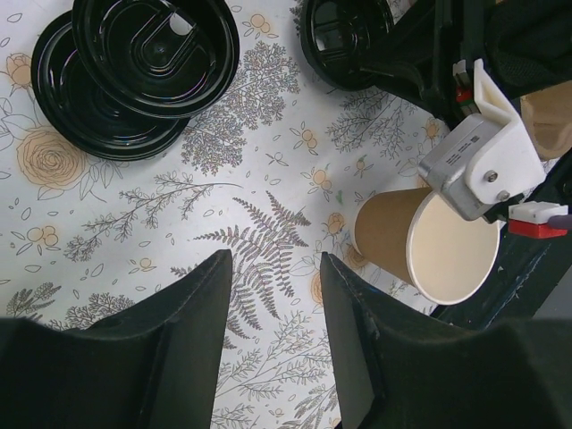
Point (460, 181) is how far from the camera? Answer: Approx. 17.0 centimetres
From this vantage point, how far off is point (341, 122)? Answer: Approx. 30.5 centimetres
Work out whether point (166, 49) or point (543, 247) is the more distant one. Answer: Point (543, 247)
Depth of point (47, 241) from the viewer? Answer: Approx. 23.2 centimetres
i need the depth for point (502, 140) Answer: Approx. 15.9 centimetres
